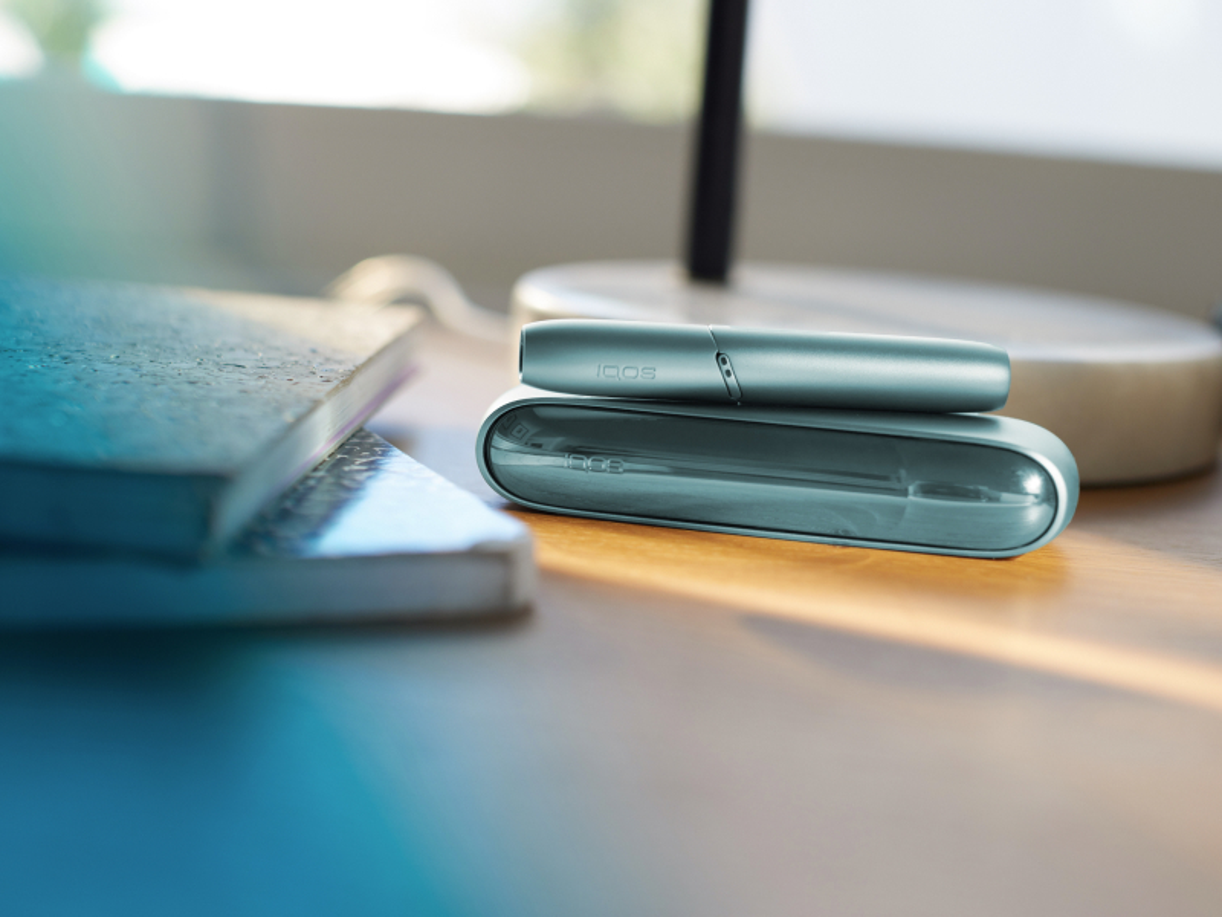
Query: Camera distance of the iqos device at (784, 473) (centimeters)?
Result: Around 28cm.
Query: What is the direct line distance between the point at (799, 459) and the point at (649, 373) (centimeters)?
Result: About 3cm, straight-line.
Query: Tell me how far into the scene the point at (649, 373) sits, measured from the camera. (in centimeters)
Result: Approximately 28cm.
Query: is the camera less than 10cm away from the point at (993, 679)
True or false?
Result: false
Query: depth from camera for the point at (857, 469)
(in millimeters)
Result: Roughly 279mm from the viewpoint.
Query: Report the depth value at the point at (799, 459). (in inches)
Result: Roughly 11in.
